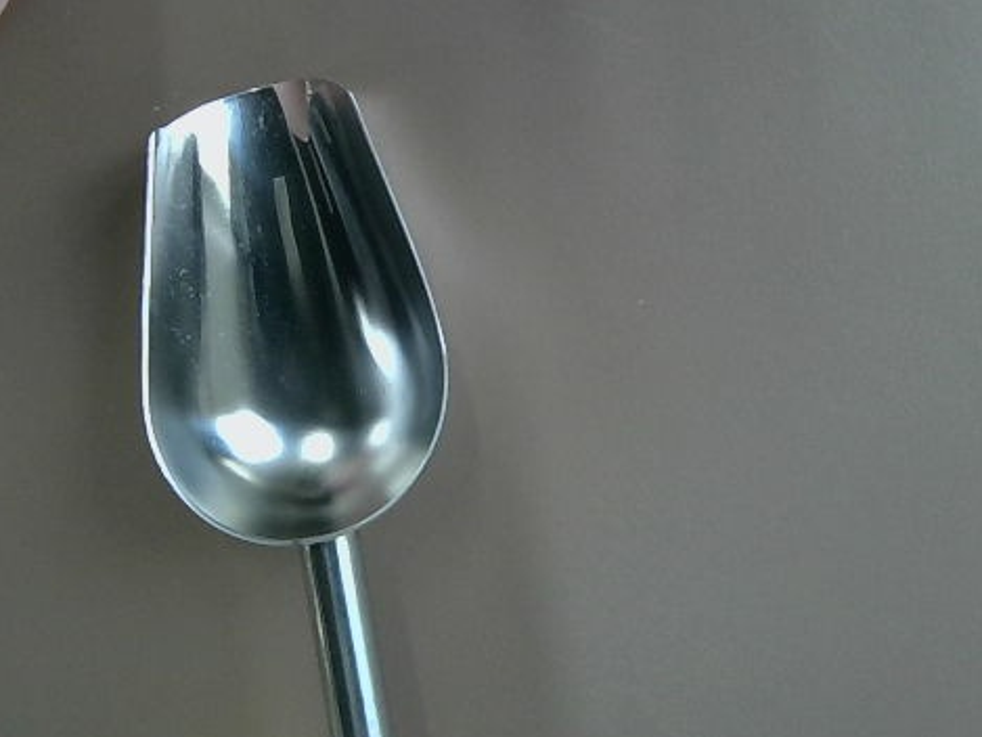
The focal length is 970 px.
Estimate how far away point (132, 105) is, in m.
0.34
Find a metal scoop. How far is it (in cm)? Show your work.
Position in the image: (296, 371)
Edge pixels: (151, 441), (432, 441)
Size in the image = 432 - 151 = 281 px
True size: about 8.8 cm
Distance = focal length * true size / size in the image = 970 * 8.8 / 281 = 30.4 cm
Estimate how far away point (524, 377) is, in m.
0.32
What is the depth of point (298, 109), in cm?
31.2
